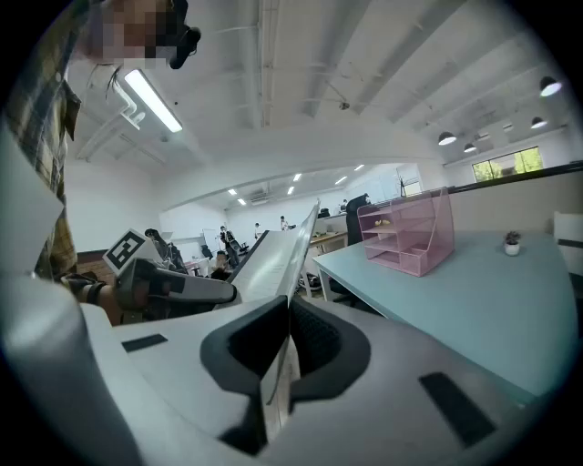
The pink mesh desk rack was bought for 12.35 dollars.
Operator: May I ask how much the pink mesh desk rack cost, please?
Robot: 12.35 dollars
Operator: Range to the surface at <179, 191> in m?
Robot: ~2.60 m
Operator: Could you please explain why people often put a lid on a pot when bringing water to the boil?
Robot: A lid traps heat and steam, so the water boils sooner and less energy is used.
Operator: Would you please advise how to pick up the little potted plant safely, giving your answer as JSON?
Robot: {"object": "small potted plant", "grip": "hold the pot by its sides", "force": "gentle", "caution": "keep it upright and avoid squeezing the leaves"}
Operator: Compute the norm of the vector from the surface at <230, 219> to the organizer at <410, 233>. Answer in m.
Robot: ~6.03 m
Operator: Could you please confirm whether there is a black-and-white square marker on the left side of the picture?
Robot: Yes, there is.
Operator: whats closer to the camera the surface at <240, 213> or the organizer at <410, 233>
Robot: the organizer at <410, 233>
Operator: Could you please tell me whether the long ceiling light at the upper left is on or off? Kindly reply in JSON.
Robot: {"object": "long ceiling light", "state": "on"}
